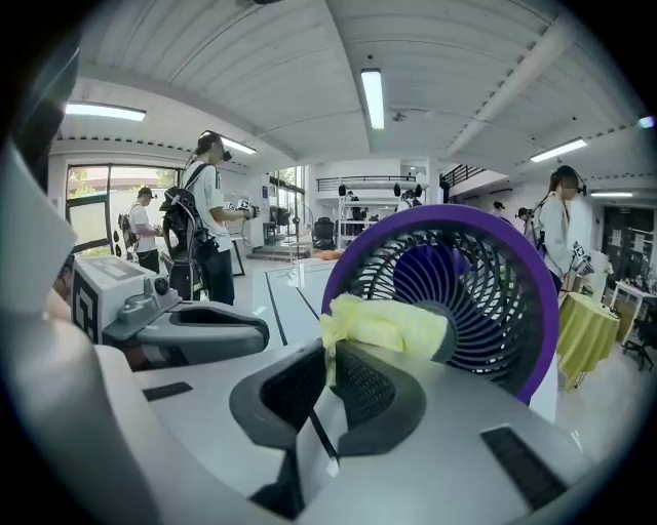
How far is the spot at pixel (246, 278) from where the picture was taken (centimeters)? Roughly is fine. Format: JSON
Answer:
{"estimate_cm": 281}
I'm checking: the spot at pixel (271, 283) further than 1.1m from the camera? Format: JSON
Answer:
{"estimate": false}
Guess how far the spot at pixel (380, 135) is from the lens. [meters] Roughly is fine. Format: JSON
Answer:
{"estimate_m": 2.57}
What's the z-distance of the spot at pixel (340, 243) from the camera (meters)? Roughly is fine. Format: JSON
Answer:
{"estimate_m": 3.41}
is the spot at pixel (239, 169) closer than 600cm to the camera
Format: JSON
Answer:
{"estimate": true}
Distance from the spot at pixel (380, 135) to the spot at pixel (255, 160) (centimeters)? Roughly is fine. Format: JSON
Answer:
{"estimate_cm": 335}
